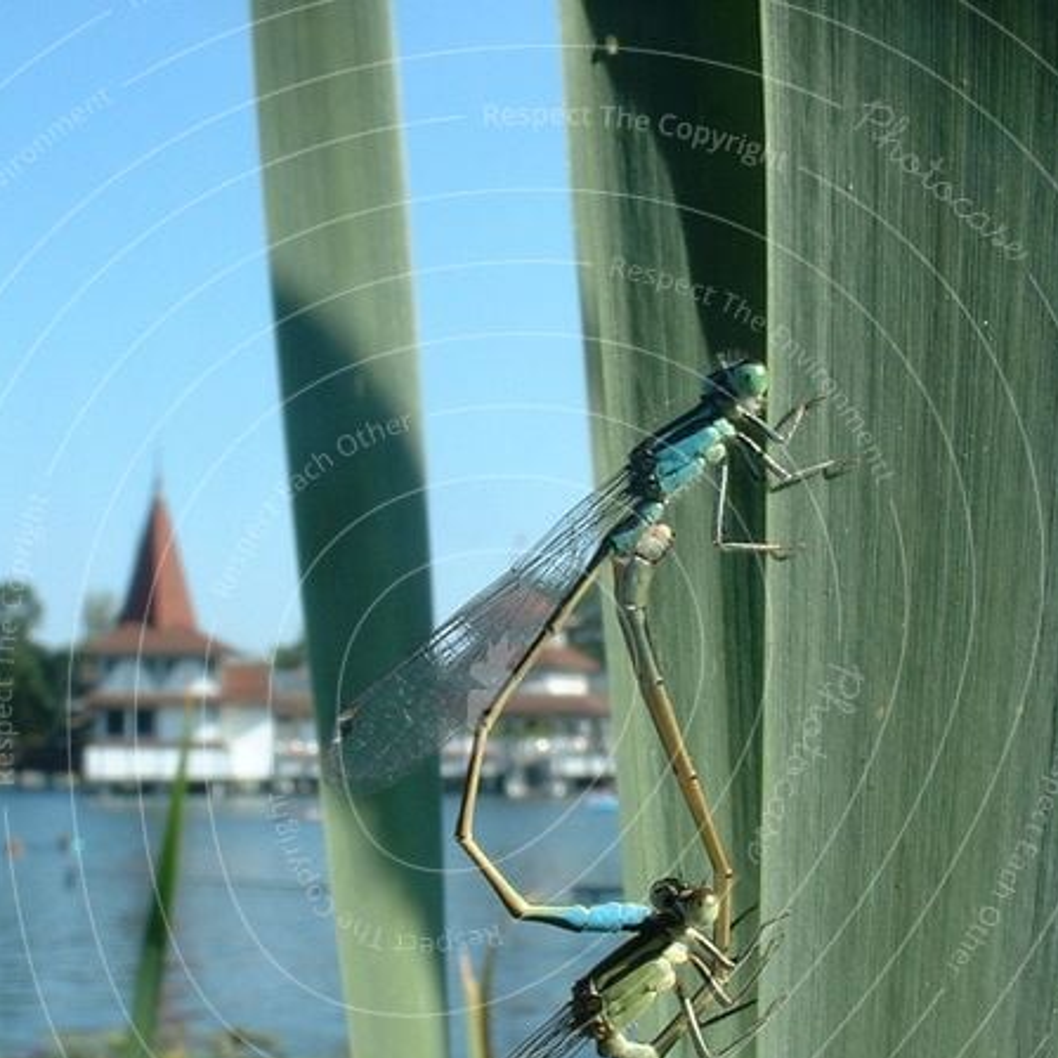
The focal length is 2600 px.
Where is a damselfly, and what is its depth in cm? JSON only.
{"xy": [541, 612], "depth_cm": 10.8}
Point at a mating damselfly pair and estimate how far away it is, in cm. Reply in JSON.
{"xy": [652, 929], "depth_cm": 10.6}
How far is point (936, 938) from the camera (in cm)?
9.7
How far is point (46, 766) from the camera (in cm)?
12.6
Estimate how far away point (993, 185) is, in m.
0.094
